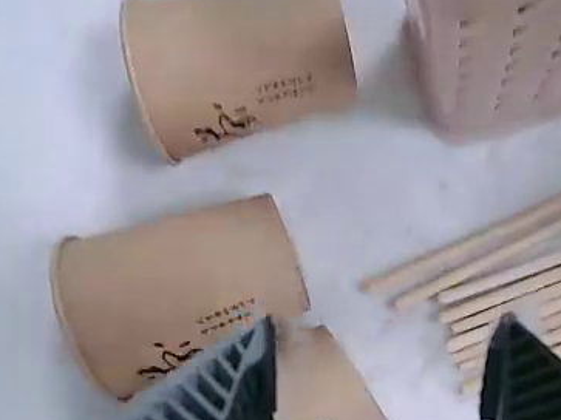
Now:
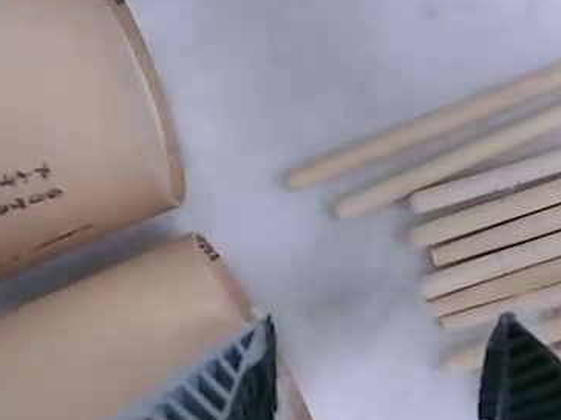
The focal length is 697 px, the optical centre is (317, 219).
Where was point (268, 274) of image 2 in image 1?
[357, 343]
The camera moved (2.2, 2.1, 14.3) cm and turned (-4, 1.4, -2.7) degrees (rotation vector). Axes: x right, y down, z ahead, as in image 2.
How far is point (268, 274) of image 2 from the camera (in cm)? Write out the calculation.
In image 1: (357, 343)
Lens distortion: small
Without the rotation = (357, 343) rotated by (4, -1.4, 2.7) degrees = (335, 295)
Parallax in x = 335 − 268 = 67 px
Pixels from centre = 335 − 317 = 18 px
Depth = (focal length × move right − pixels from centre × move ahead) ÷ parallax = (697 × 2.2 − 18 × 14.3) ÷ 67 = (1533.4 − 257.4) ÷ 67 = 1276 ÷ 67 = 19.0 cm
